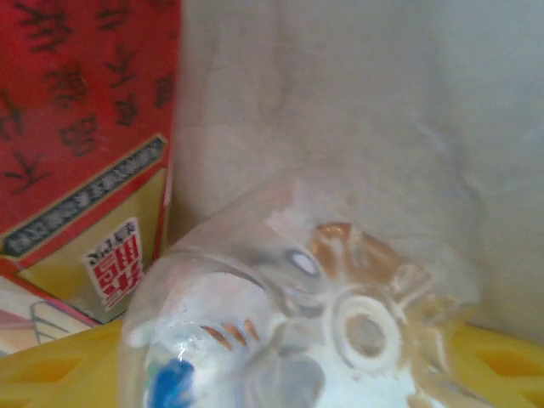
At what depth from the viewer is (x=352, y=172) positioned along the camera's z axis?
0.237 ft

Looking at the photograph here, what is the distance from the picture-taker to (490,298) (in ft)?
0.238

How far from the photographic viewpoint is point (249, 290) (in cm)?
6.8

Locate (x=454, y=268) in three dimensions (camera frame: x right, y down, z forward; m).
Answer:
(0.041, 0.014, 0.073)

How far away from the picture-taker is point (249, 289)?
0.225 ft

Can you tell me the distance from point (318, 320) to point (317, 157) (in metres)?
0.035

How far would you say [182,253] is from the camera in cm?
7.8

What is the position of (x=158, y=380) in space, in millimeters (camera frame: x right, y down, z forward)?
(-21, 33, 63)

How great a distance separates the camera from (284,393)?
65 mm

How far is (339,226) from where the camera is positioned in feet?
0.251

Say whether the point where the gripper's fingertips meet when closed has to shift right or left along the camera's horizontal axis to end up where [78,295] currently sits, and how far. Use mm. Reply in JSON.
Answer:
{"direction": "left", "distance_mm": 43}

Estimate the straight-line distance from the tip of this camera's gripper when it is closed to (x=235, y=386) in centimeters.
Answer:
3.0

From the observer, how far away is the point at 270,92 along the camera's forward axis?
7.1 cm

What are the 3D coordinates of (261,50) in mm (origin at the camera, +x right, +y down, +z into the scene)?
(-1, -31, 66)

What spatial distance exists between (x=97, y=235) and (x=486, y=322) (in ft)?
0.291

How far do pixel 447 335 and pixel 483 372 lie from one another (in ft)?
0.045

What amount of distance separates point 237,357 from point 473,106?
0.197ft

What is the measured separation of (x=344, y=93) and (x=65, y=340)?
0.079 metres

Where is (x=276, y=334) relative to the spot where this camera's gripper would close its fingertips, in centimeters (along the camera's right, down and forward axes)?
(0.0, -0.9, -2.6)

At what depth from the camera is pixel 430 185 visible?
6.4cm
